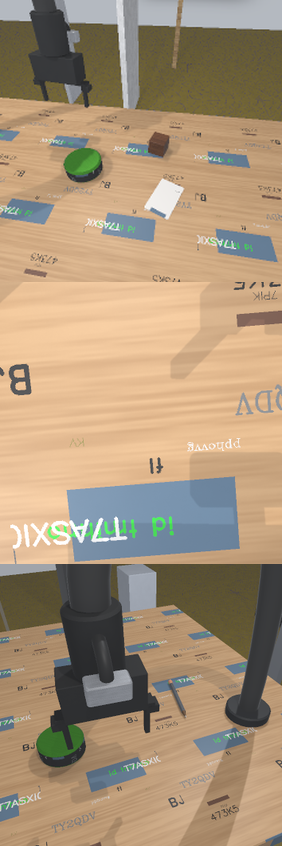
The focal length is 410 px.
Prompt: Compute the depth of the surface at x=60, y=406 in camera coordinates. Answer in millimeters. Answer in a sentence.
Response: Its depth is about 237 millimeters.

Prompt: what depth is the surface at x=146, y=455 at
Answer in millimeters. Tell me briefly.
Response: Looks like 238 millimeters.

Prompt: Work out how far the surface at x=203, y=425 is from the surface at x=81, y=533. Answer in millimeters. Answer in a sentence.
Response: It's about 95 millimeters.

Prompt: What's the camera's distance to the surface at x=280, y=511? Answer in millimeters. Tell me briefly.
Response: About 237 millimeters.

Prompt: In this picture, how far from the camera is the surface at x=39, y=438? Answer in millimeters. Tell me briefly.
Response: 241 millimeters or so.

